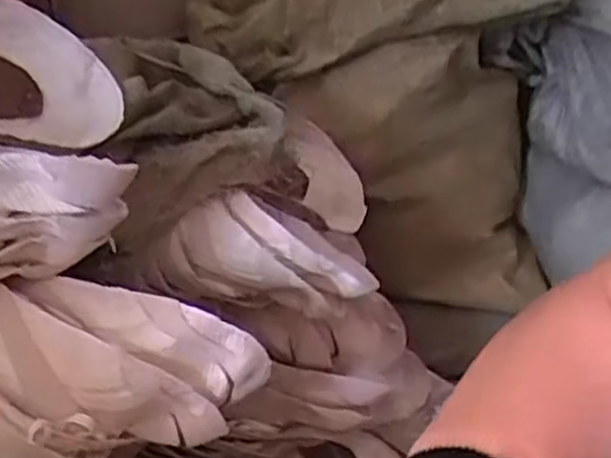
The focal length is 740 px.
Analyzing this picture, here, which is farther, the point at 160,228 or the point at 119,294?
the point at 160,228

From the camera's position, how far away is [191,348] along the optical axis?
22.55 inches

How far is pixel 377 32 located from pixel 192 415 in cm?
65.2

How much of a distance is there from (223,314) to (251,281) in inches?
3.42

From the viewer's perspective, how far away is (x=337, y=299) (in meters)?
0.800

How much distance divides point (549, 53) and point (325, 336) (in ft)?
2.457

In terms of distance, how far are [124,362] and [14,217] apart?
0.436 ft

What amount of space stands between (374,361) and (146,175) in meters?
0.511

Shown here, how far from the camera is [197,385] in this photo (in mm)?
583

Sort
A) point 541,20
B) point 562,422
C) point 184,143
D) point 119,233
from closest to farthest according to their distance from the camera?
point 562,422 → point 119,233 → point 184,143 → point 541,20

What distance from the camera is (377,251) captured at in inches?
45.38

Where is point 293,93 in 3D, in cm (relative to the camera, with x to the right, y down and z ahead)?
(-1.8, -19.1, 105.5)

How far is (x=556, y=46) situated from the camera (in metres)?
1.304

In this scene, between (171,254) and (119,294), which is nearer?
(119,294)

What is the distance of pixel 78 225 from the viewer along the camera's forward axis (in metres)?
0.502

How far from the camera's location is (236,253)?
2.305 feet

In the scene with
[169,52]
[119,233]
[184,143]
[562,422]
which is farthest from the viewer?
[169,52]

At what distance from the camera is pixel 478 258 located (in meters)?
1.257

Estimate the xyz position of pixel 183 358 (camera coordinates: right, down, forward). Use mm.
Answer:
(-96, 101, 572)

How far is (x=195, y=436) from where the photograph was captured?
0.605 meters

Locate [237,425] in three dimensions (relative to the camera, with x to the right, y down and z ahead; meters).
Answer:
(-0.078, 0.228, 0.844)

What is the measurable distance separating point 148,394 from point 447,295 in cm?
77.3
